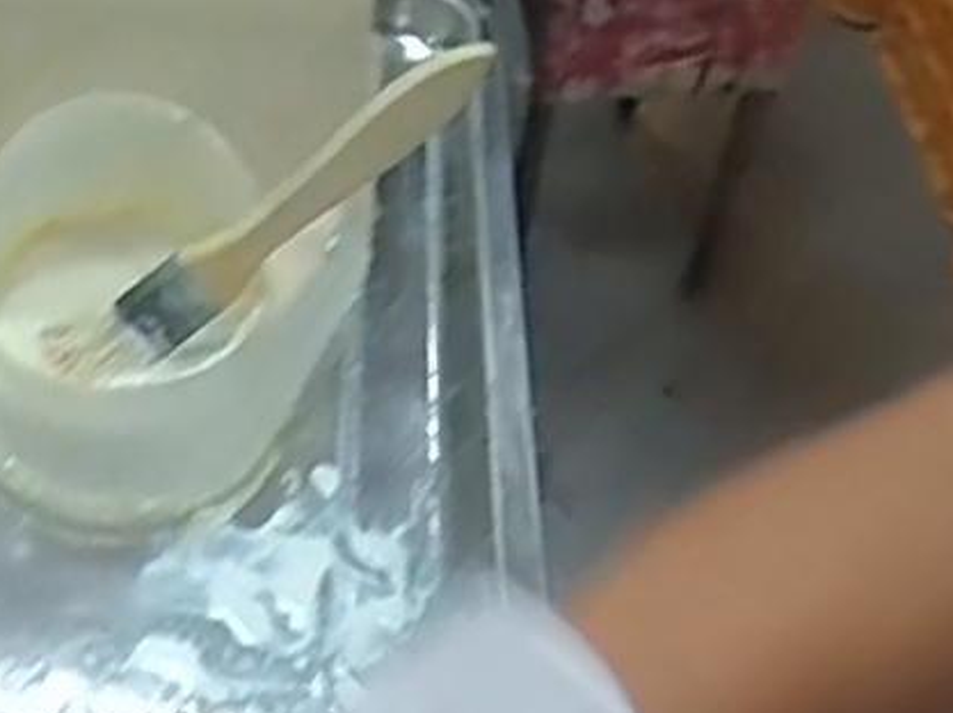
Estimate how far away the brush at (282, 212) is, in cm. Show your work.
Edges: (57, 372), (497, 54)
Real size parallel to the image plane ≈ 14.9 cm
Size in the image = sqrt((497 - 57)^2 + (372 - 54)^2) = 543 px
Focal length ≈ 1410 px
Depth = focal length * real size / size in the image = 1410 * 14.9 / 543 = 38.7 cm
